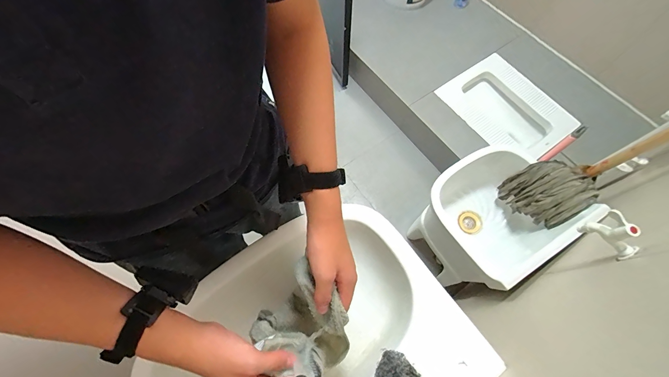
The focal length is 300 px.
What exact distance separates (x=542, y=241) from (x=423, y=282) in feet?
2.250

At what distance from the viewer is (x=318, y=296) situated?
0.387 metres

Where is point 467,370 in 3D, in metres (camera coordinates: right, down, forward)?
(0.234, 0.320, 0.530)

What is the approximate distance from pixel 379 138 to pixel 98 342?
1535 millimetres

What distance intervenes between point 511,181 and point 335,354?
919 mm

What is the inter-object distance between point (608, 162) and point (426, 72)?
3.744 feet

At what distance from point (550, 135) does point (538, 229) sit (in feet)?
2.226

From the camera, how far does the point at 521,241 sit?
1081 millimetres

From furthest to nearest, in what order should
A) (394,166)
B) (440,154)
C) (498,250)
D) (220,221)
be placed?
(394,166) → (440,154) → (498,250) → (220,221)

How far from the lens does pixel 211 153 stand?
0.343 metres

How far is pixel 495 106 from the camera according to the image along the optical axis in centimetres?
153.9

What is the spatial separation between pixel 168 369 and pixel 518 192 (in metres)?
1.130

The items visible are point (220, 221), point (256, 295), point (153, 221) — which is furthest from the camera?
point (256, 295)

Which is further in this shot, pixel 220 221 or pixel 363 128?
pixel 363 128

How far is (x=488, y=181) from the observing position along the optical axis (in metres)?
1.192

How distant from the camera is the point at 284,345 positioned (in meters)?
0.387

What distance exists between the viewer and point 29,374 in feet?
1.582

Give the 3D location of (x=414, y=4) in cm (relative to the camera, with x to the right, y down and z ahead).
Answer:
(44.6, -102.4, 167.8)

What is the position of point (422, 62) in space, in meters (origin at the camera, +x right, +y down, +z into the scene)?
(0.532, -0.758, 1.817)

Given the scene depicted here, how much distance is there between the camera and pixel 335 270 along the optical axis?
1.262ft

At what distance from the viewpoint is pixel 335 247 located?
15.50 inches

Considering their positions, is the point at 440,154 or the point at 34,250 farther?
the point at 440,154

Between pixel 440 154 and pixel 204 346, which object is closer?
pixel 204 346
